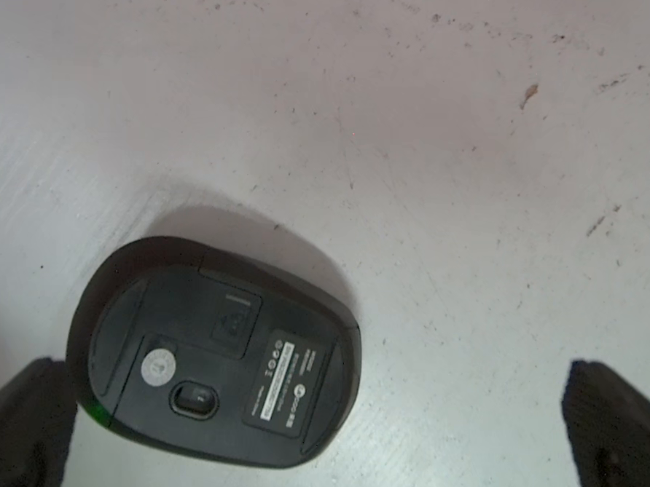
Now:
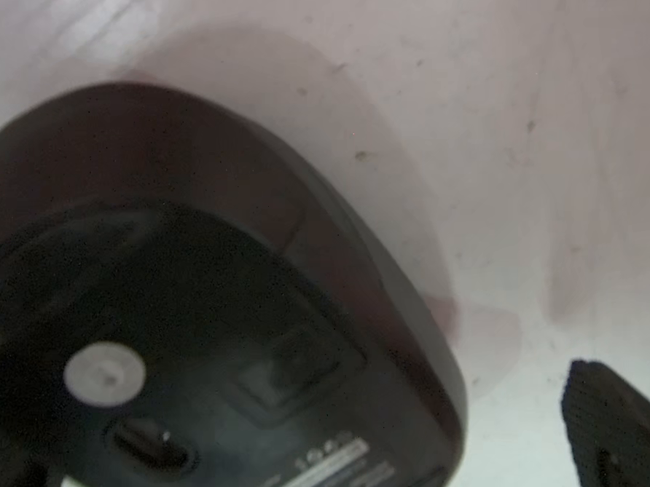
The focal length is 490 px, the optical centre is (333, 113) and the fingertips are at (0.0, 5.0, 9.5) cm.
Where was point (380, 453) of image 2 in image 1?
[302, 345]
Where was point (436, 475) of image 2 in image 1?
[336, 345]
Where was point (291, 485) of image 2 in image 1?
[272, 388]
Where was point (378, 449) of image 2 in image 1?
[299, 344]
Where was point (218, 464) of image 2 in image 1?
[229, 393]
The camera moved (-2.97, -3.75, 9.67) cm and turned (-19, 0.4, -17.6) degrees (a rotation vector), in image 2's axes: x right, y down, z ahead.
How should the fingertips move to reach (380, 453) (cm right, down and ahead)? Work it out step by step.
In image 1: (302, 345)
Lens distortion: small
Corrected for the turn = (302, 345) rotated by (19, -0.4, 17.6) degrees = (262, 151)
Disparity in y = 151 - 453 = -302 px
Pixels from centre = 151 - 113 = 38 px
Depth = (focal length * move down - pixels from centre * move ahead) / disparity = (490 * (-3.75) - 38 * 9.67) / (-302) = (-1837.5 - 367.46) / (-302) = -2204.96 / (-302) = 7.3 cm
Right of the camera: about 0.7 cm
Down from the camera: about 4.8 cm
From the fingertips = (right, down, depth) - fingertips = (0.7, 4.8, 7.3) - (0.0, 5.0, 9.5) = (0.7, -0.2, -2.2) cm
Would the fingertips close on that exact spot? maybe
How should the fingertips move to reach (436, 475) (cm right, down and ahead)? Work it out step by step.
In image 1: (336, 345)
Lens distortion: small
Corrected for the turn = (336, 345) rotated by (19, -0.4, 17.6) degrees = (292, 160)
Disparity in y = 160 - 475 = -315 px
Pixels from centre = 160 - 113 = 47 px
Depth = (focal length * move down - pixels from centre * move ahead) / disparity = (490 * (-3.75) - 47 * 9.67) / (-315) = (-1837.5 - 454.49) / (-315) = -2291.99 / (-315) = 7.3 cm
Right of the camera: about 1.5 cm
Down from the camera: about 5.1 cm
From the fingertips = (right, down, depth) - fingertips = (1.5, 5.1, 7.3) - (0.0, 5.0, 9.5) = (1.5, 0.1, -2.2) cm
Would the fingertips close on that exact spot? maybe
